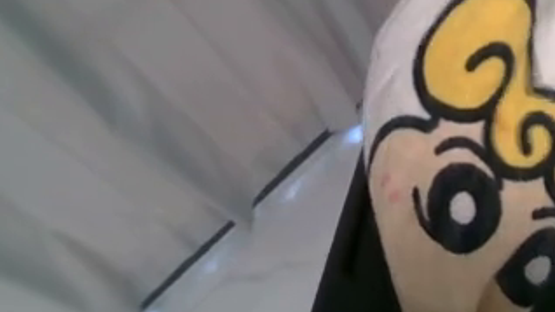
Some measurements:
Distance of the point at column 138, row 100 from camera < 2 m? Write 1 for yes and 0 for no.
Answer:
1
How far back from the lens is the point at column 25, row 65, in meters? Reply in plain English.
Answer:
The point at column 25, row 65 is at a depth of 1.20 m.
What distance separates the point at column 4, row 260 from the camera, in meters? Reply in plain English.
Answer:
From the viewpoint of this photo, the point at column 4, row 260 is 1.38 m away.
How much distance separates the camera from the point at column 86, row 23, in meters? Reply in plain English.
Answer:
The camera sees the point at column 86, row 23 at a depth of 1.22 m.
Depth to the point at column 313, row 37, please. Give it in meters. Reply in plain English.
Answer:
From the lens, the point at column 313, row 37 is about 1.44 m away.
